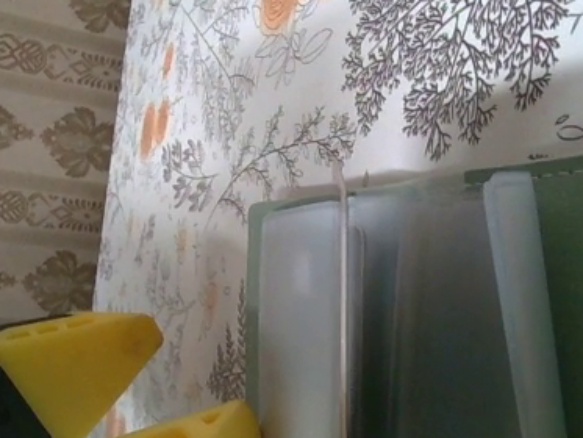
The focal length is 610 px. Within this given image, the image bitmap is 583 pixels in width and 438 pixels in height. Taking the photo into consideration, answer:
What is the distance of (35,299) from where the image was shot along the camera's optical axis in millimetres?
611

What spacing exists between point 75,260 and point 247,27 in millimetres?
430

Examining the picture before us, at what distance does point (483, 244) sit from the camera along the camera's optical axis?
0.11 m

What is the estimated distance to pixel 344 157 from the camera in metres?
0.17

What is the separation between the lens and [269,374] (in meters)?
0.17

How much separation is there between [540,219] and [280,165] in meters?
0.12

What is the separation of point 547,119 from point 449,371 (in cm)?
5.0

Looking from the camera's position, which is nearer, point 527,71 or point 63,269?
point 527,71

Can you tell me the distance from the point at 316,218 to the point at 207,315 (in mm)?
126

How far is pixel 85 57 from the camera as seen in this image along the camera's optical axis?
1.992 feet

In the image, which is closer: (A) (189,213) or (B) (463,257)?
(B) (463,257)

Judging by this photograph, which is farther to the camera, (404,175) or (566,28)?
(404,175)

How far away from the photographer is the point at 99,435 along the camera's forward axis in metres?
0.45

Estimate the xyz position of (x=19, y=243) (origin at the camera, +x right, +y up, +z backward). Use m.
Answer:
(-0.259, -0.024, -0.600)

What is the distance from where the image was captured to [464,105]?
0.417 feet

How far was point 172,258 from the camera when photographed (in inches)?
12.85

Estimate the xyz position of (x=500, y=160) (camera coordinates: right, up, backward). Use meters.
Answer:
(0.040, 0.011, -0.115)
